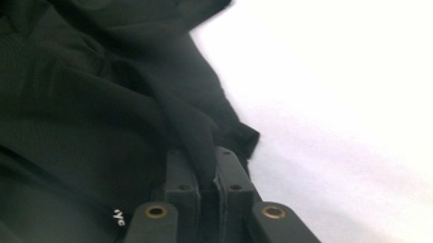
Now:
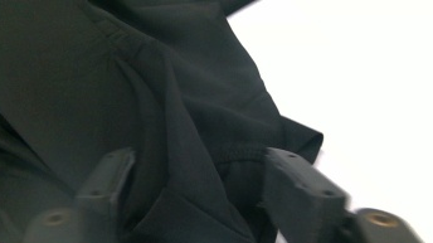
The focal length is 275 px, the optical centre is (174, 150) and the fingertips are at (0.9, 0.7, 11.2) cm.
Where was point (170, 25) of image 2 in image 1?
[135, 41]
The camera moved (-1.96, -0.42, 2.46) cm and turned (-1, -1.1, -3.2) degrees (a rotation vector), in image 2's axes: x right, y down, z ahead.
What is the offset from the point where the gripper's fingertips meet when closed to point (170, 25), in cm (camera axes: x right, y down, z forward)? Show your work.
In image 1: (135, 41)
Lens distortion: small
Corrected for the turn = (135, 41) rotated by (1, 1.1, 3.2) degrees = (146, 34)
Shift in x = 146 - 170 = -24 px
Pixels from centre = 146 - 174 = -28 px
Depth = (focal length * move right - pixels from centre * move ahead) / shift = (275 * (-1.96) - (-28) * 2.46) / (-24) = (-539 - (-68.88)) / (-24) = -470.12 / (-24) = 19.6 cm
Right of the camera = (x - centre x) * depth / focal length = (170 - 174) * 19.6 / 275 = -0.3 cm
Down from the camera = (y - centre y) * depth / focal length = (25 - 150) * 19.6 / 275 = -8.9 cm
Offset = (right, down, depth) - fingertips = (-0.3, -8.9, 19.6) - (0.9, 0.7, 11.2) = (-1.2, -9.6, 8.4) cm
Between the fingers? no
